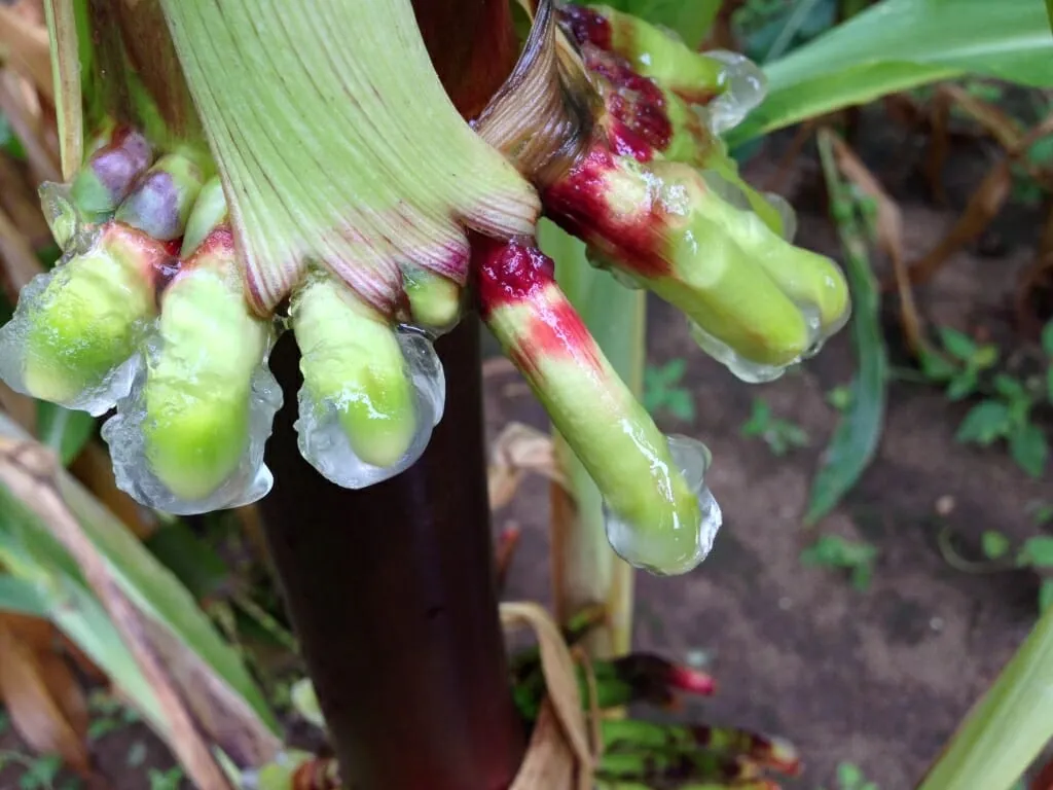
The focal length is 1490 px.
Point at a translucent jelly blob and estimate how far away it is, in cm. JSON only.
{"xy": [140, 453], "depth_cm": 22.8}
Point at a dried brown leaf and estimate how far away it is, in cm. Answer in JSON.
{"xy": [884, 236], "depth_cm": 67.3}
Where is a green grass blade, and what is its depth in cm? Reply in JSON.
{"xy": [868, 356], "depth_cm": 58.6}
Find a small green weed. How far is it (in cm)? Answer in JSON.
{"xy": [843, 559], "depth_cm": 61.9}
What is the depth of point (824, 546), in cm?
62.4
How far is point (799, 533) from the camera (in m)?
0.634
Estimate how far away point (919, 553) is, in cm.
61.9
